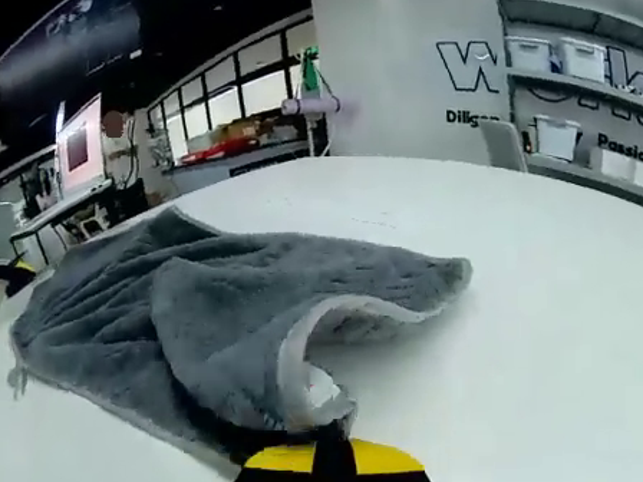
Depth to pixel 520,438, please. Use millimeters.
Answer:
I'd estimate 101 millimeters.
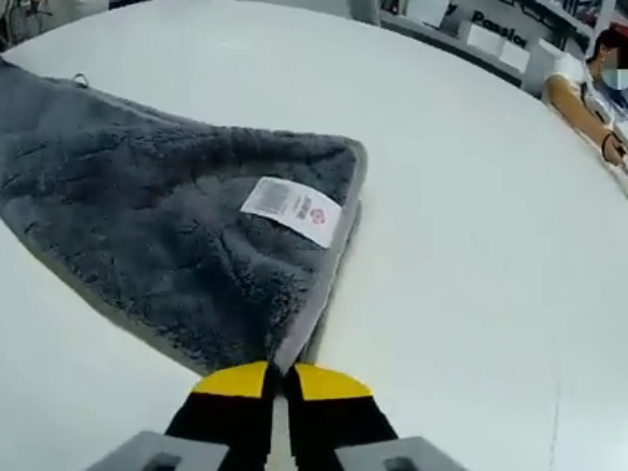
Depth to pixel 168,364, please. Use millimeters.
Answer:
I'd estimate 119 millimeters.
